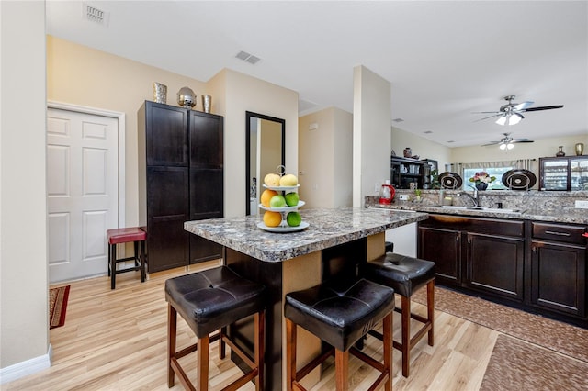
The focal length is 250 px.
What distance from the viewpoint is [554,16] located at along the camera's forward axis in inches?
90.1

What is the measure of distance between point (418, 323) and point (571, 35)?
3.32 m

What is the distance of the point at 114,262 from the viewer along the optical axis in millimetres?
2729

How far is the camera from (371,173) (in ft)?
11.5

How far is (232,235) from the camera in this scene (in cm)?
117

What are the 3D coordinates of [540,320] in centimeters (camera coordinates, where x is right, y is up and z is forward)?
(214, -109, 215)

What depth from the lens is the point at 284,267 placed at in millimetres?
1220

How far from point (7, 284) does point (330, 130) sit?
486cm

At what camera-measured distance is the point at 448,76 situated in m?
3.62

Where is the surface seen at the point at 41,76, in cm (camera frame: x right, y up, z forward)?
(-153, 72, 151)

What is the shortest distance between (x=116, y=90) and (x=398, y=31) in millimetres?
3427

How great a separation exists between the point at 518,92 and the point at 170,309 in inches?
224

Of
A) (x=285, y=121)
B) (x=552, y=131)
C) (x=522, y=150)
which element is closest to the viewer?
(x=285, y=121)

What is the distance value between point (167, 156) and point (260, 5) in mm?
1932

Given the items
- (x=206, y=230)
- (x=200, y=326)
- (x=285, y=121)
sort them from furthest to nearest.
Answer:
(x=285, y=121)
(x=206, y=230)
(x=200, y=326)

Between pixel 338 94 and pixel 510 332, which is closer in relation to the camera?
pixel 510 332

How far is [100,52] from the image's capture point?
3049 mm

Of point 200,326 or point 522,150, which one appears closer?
point 200,326

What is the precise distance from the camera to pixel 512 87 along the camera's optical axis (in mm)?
3924

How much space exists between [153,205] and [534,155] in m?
10.8

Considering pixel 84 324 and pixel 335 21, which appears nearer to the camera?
pixel 84 324

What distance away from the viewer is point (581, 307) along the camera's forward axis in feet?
6.69

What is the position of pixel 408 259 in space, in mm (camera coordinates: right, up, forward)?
(818, -457, 1771)
